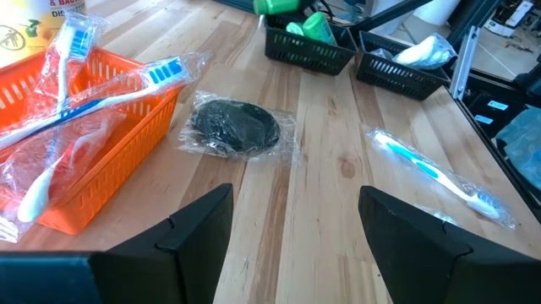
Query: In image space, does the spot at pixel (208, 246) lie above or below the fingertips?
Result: below
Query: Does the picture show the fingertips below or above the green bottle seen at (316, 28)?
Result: below
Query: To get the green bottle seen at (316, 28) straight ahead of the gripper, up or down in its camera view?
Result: up
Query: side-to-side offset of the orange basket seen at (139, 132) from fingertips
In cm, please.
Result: left: 10.6
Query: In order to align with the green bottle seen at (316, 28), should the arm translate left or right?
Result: right
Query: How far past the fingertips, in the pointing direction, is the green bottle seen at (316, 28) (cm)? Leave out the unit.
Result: 38.5
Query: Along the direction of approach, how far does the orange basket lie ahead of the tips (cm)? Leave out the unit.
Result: 9.4
